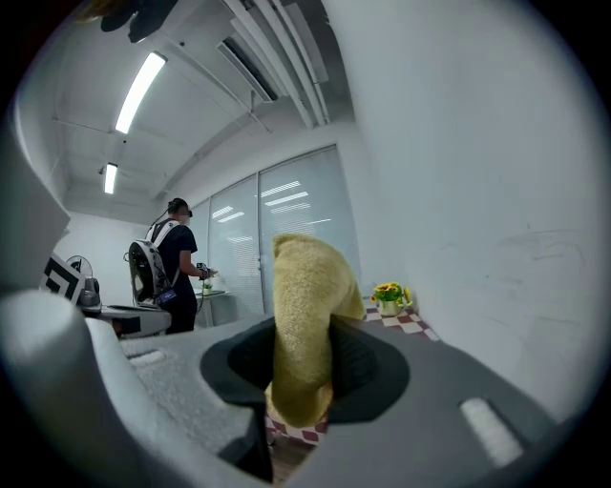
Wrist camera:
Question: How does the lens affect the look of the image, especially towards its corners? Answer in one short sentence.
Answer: The wide fisheye lens curves the scene and leaves the corners black.

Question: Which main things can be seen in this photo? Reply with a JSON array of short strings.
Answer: ["yellow cloth", "black gripper jaws", "person with a backpack", "potted yellow flowers", "checkered surface", "ceiling lights", "glass panels", "fan", "black-and-white square marker"]

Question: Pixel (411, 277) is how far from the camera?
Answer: Roughly 63.2 centimeters.

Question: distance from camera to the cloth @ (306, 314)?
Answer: The camera is 8.2 centimeters from the cloth @ (306, 314).

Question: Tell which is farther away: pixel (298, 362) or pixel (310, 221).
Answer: pixel (310, 221)

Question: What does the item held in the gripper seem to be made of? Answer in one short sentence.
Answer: It seems to be made of soft, fuzzy fabric, like towelling or microfibre.

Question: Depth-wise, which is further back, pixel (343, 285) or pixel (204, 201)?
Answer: Pixel (204, 201) is further.

